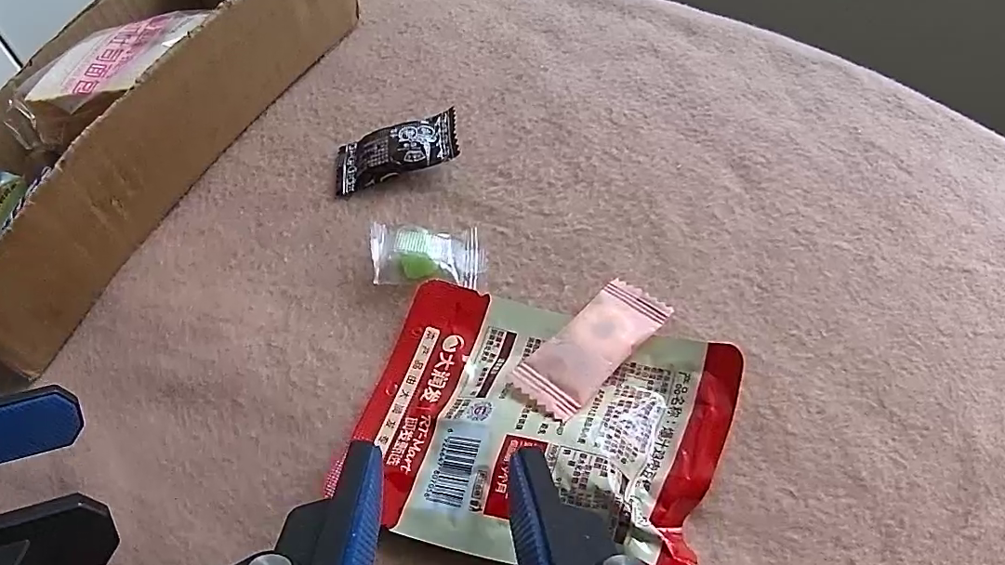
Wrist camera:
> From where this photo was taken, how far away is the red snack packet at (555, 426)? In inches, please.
5
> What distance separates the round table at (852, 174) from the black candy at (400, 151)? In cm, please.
17
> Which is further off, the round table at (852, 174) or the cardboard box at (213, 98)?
cardboard box
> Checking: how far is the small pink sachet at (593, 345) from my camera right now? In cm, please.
15
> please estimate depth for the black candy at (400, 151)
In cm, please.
21
